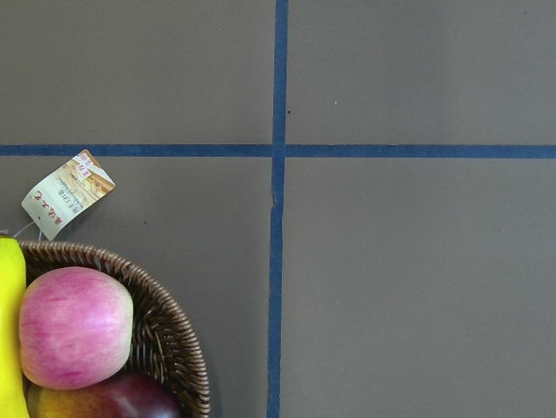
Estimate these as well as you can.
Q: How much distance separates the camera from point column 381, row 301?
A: 348 mm
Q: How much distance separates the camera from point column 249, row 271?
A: 357 mm
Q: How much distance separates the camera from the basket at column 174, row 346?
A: 342 mm
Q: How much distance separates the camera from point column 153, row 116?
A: 362 mm
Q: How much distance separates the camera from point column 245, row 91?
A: 356 mm
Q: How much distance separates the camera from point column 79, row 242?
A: 368 mm
